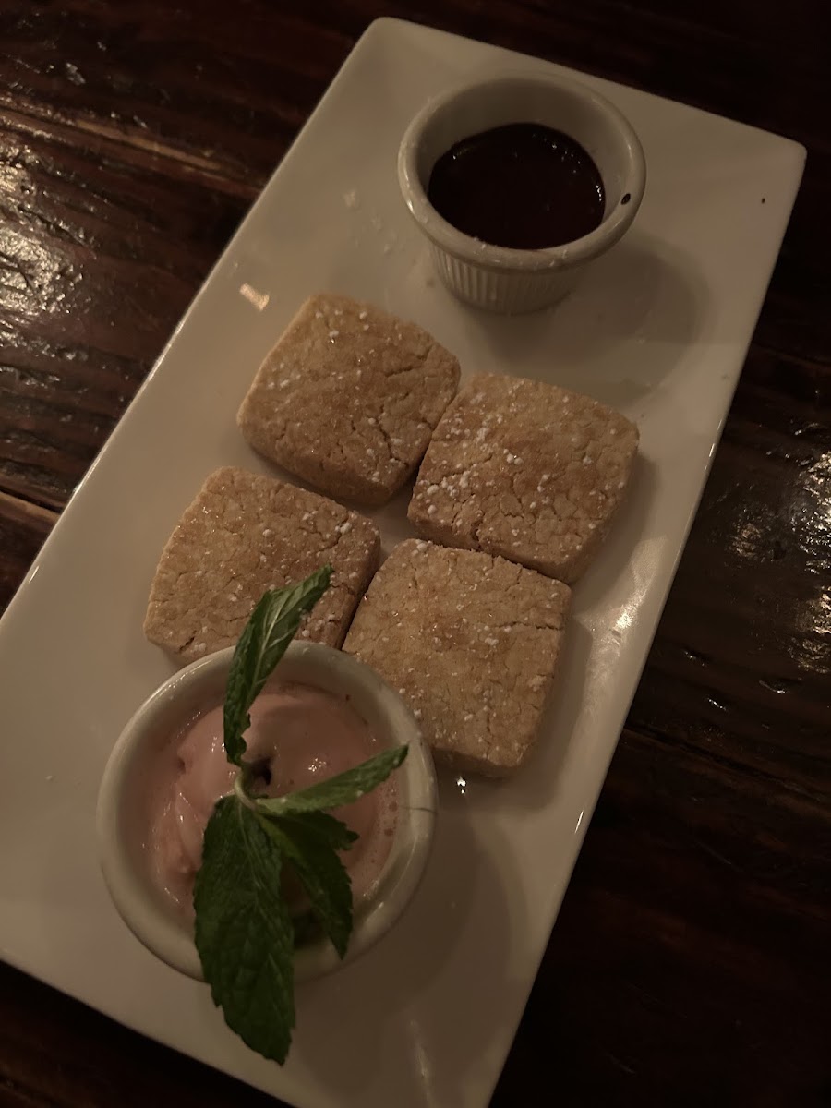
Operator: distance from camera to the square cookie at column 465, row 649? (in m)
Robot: Roughly 0.327 meters.
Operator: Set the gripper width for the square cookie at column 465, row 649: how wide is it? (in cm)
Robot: My estimate is 5.0 centimeters.
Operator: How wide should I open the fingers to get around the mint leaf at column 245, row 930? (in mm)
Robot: Close to 20 millimeters.
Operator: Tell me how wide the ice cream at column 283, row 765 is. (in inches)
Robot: That'd be about 2.1 inches.
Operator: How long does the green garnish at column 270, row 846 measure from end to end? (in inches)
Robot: Approximately 3.8 inches.
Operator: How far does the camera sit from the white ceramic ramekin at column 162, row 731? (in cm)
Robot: The depth is 29.8 centimeters.
